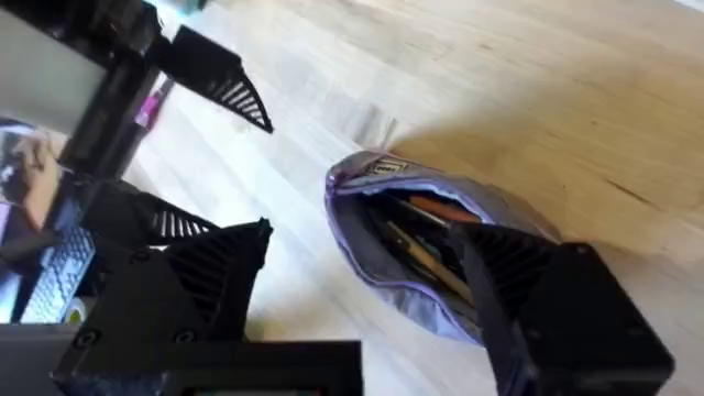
Pick the farther one: the point at (531, 146) or the point at (155, 122). The point at (155, 122)
What's the camera depth reading for the point at (75, 161)? Roughly 28.8 cm
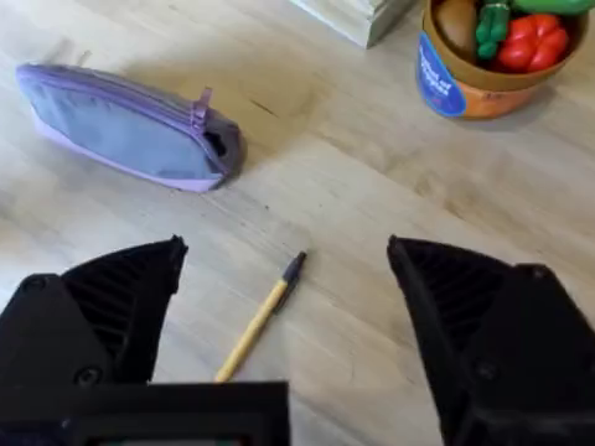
What's the camera depth reading for the point at (189, 322)? Roughly 42.1 cm
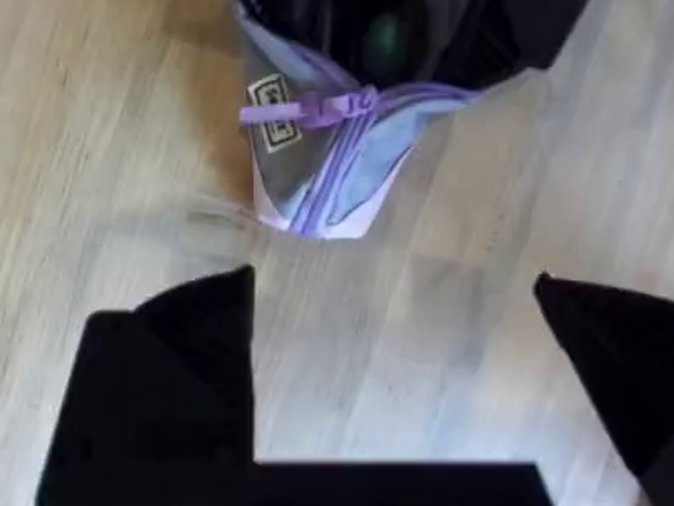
What's the camera depth reading for the point at (52, 329)? Roughly 36.7 cm
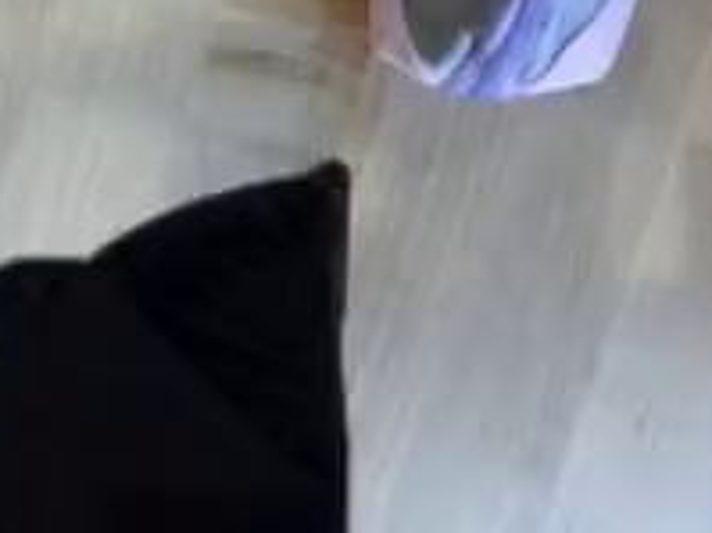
What's the camera depth reading for the point at (610, 445)? Roughly 38.9 cm
